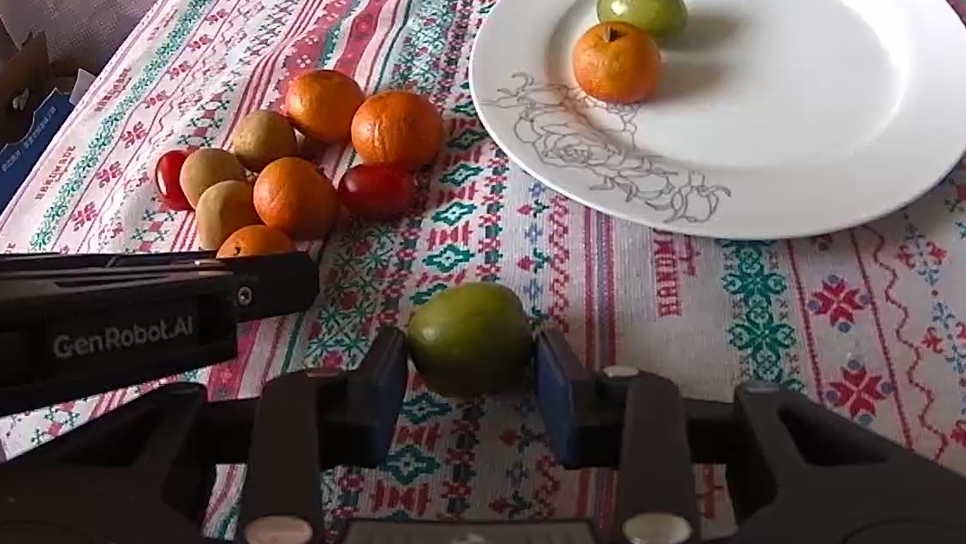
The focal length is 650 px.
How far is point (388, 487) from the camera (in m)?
0.15
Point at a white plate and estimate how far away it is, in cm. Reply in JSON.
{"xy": [863, 129], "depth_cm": 19.1}
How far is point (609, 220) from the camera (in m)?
0.19
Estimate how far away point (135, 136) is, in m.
0.32
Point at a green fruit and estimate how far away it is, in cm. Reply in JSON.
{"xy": [470, 337], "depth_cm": 13.7}
